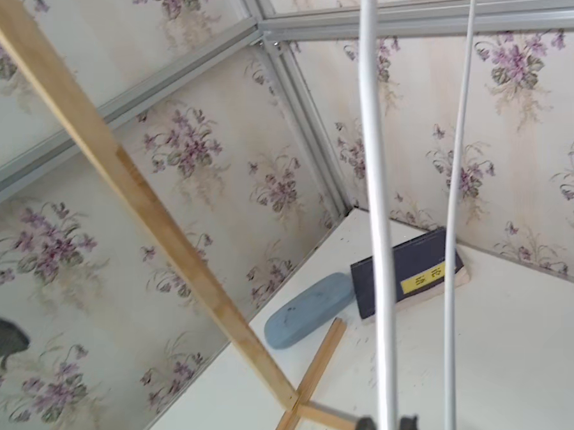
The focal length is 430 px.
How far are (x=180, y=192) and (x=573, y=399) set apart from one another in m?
0.64

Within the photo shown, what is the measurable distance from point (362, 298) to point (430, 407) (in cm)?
20.7

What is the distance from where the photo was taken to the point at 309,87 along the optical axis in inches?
31.43

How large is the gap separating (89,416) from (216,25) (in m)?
0.60

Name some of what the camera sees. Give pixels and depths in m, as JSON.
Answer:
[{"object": "blue case", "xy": [307, 310], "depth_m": 0.727}]

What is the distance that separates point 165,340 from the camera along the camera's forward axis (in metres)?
0.81

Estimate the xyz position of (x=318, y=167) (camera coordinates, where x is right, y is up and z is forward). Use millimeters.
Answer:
(73, 94, 905)

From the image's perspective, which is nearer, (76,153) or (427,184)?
(76,153)

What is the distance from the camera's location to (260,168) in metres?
0.84

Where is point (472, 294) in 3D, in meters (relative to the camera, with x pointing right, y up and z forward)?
(0.288, -0.116, 0.625)

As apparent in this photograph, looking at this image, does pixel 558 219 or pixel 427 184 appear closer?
pixel 558 219

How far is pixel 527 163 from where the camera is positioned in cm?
53.8

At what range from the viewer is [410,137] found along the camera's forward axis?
0.69 meters

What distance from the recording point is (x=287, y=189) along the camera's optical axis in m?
0.89

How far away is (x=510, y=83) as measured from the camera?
0.49 meters

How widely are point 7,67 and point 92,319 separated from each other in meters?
0.34

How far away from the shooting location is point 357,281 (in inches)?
29.27

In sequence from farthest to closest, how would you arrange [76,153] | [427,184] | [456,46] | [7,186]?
[427,184] → [76,153] → [7,186] → [456,46]
